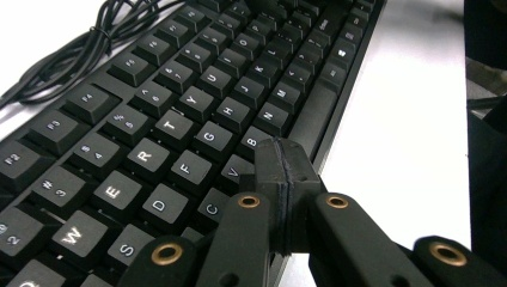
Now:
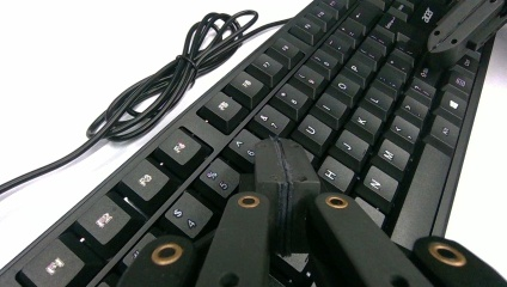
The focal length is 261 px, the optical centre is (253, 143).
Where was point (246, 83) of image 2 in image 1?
[153, 43]
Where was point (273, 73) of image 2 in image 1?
[179, 35]
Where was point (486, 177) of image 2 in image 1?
[372, 111]
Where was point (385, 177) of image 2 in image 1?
[277, 110]
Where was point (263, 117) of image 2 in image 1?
[168, 70]
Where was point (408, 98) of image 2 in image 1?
[303, 50]
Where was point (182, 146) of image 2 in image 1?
[89, 96]
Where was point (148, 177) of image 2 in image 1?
[56, 123]
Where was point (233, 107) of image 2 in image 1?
[140, 63]
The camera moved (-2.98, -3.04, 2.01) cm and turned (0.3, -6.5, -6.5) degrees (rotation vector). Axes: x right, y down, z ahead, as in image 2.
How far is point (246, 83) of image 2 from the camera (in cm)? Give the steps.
In image 1: (153, 43)
Lens distortion: small
Without the rotation = (153, 43) rotated by (-0.3, 6.5, 6.5) degrees = (197, 39)
Disparity in x = 197 - 246 = -49 px
Pixels from centre = 197 - 253 = -56 px
Depth = (focal length * move right - pixels from centre * move ahead) / disparity = (261 * (-2.98) - (-56) * 2.01) / (-49) = (-777.78 - (-112.56)) / (-49) = -665.22 / (-49) = 13.6 cm
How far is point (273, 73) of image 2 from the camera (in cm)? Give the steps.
In image 1: (179, 35)
Lens distortion: small
Without the rotation = (179, 35) rotated by (-0.3, 6.5, 6.5) degrees = (222, 33)
Disparity in x = 222 - 273 = -51 px
Pixels from centre = 222 - 253 = -31 px
Depth = (focal length * move right - pixels from centre * move ahead) / disparity = (261 * (-2.98) - (-31) * 2.01) / (-51) = (-777.78 - (-62.31)) / (-51) = -715.47 / (-51) = 14.0 cm
